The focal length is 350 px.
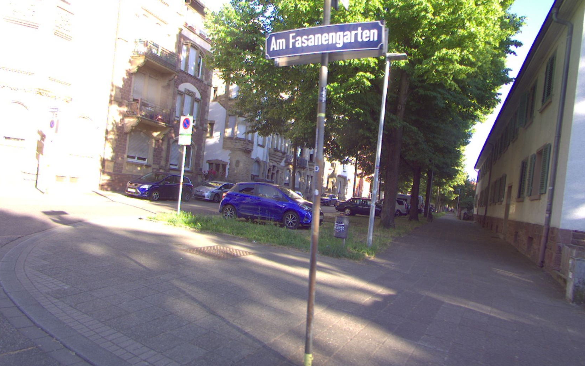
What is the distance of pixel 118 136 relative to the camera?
21656 mm

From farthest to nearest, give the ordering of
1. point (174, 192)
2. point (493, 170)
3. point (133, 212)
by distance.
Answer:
point (493, 170), point (174, 192), point (133, 212)

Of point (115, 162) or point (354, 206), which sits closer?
point (115, 162)

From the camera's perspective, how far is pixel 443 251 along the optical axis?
9914mm

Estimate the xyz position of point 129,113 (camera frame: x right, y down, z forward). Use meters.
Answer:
(-9.94, -4.03, 22.10)

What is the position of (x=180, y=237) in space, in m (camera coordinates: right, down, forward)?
(-2.65, 1.26, 8.39)

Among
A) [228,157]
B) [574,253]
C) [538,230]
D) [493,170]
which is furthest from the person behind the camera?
[228,157]

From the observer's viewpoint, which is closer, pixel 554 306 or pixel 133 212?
pixel 554 306

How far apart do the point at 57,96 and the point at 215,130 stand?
56.3 ft

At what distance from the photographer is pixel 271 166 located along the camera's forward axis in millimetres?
39338

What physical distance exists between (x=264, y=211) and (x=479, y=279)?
7395 millimetres

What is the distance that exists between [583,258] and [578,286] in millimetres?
1072

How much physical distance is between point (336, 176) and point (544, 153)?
50435 mm

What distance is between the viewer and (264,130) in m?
19.7

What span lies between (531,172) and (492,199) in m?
12.6

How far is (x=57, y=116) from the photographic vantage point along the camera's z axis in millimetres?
15912

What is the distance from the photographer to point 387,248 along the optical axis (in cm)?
925

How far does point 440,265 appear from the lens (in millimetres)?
7724

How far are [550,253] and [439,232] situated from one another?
7684 mm

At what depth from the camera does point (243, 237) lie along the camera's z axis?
899cm

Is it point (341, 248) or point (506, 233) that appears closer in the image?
point (341, 248)

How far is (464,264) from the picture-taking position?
801 centimetres

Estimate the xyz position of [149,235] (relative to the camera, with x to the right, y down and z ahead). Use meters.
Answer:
(-3.38, 1.20, 8.40)
